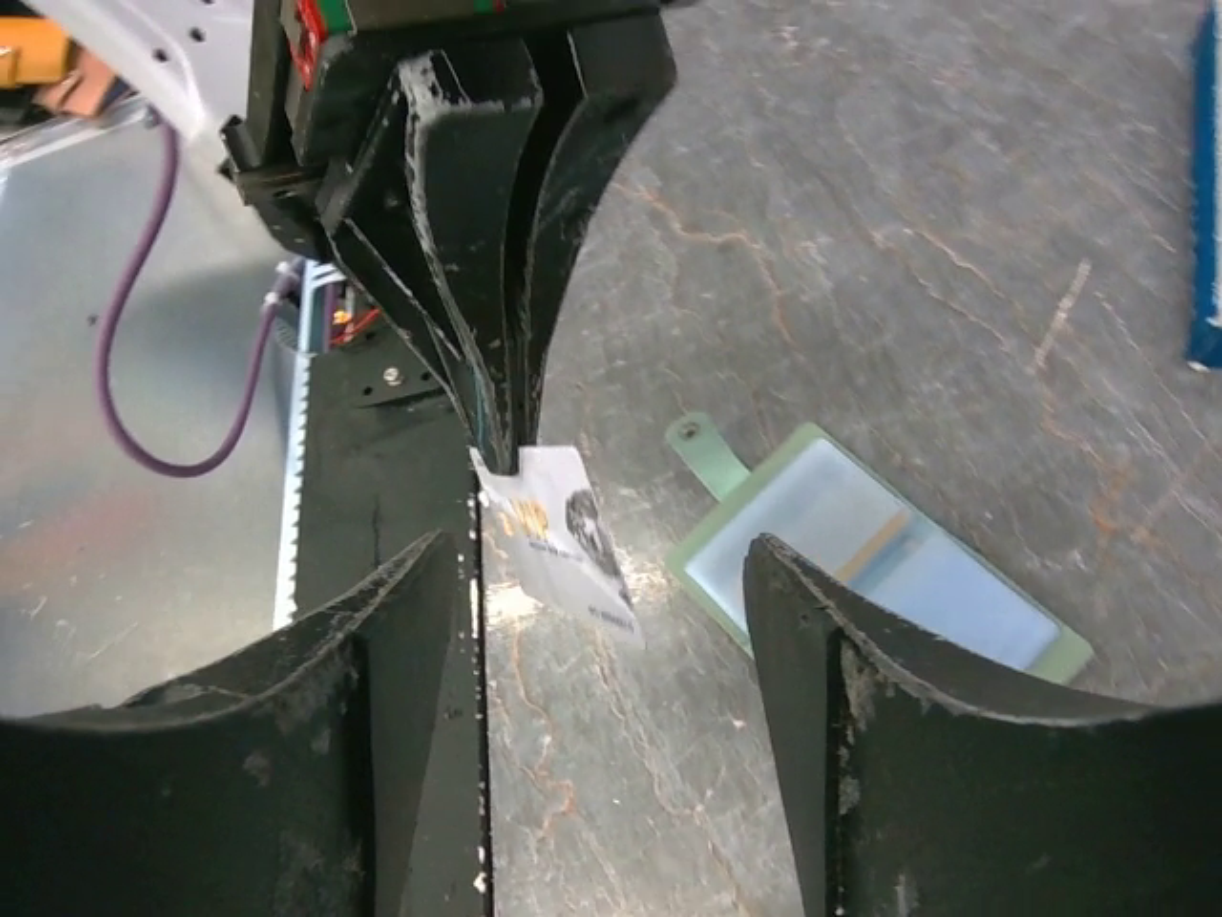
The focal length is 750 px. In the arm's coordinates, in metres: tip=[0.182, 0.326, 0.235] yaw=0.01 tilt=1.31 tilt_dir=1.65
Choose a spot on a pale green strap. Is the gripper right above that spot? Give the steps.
Pale green strap: pixel (694, 438)
Spot straight below the gripper: (643, 597)
Error right in the image ≈ -0.008 m, after correcting for the viewing angle (in raw pixels, the point is right of the landing spot)
Error up in the image ≈ 0.126 m
Image right, in the arm's axes = (cos(yaw), sin(yaw)) = (cos(0.01), sin(0.01)) = (1.000, 0.010)
Image up, in the arm's axes = (-sin(yaw), cos(yaw)) = (-0.010, 1.000)
Move = error right · image right + error up · image up = -0.008 · (1.000, 0.010) + 0.126 · (-0.010, 1.000) = (-0.009, 0.126) m
Target = tip + move = (0.182, 0.326) + (-0.009, 0.126) = (0.173, 0.452) m
Length of the move = √((-0.009)² + 0.126²) = 0.126 m
Lined up (within 0.02 m)? 0.126 ≥ 0.02, so no
